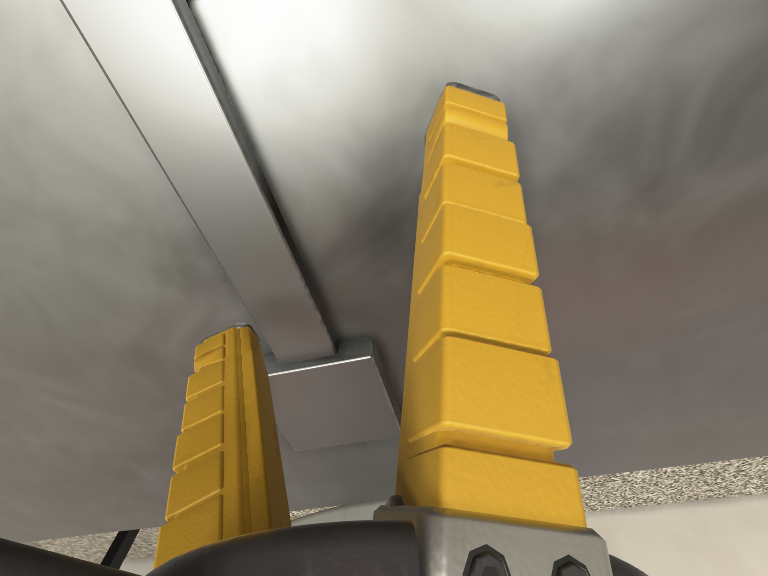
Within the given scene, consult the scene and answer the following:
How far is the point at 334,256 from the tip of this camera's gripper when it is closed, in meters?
0.043

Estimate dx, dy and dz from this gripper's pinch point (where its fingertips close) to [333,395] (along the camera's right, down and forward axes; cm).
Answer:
(-3.2, 5.6, 5.9)

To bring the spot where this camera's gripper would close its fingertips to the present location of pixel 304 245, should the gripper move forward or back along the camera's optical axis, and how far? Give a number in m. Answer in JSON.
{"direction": "forward", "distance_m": 0.022}

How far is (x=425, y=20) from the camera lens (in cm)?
11.6

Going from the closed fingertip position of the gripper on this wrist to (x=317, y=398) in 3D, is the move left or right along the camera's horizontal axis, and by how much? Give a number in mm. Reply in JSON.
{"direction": "left", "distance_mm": 42}

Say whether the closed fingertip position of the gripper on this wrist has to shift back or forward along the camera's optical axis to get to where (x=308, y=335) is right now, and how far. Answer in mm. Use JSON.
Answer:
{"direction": "forward", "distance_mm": 41}

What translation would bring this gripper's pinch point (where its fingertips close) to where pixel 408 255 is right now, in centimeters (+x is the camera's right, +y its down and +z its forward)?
(0.9, -2.1, 2.5)

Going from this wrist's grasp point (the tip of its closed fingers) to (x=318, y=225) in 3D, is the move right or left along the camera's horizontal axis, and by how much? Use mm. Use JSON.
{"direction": "left", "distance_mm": 33}

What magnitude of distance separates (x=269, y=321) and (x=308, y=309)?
2.2cm

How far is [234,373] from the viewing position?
0.118 meters

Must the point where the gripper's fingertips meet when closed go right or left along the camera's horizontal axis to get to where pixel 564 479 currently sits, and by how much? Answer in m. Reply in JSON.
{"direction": "right", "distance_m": 0.017}

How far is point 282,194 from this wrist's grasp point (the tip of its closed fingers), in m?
0.066

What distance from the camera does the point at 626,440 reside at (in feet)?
0.818

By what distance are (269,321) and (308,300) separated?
2.5cm

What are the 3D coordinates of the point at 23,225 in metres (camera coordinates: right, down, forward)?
(-0.166, -0.029, 0.159)

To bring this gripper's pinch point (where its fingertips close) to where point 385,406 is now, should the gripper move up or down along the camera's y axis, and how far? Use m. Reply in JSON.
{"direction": "down", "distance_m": 0.064}

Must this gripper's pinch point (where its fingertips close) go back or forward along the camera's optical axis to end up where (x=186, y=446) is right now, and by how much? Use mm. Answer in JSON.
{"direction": "back", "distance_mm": 45}

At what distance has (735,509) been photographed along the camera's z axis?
76.94 inches

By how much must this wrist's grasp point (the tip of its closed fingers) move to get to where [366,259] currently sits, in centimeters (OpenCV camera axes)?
(-1.1, -2.0, 2.6)

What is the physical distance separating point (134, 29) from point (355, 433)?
0.707 feet
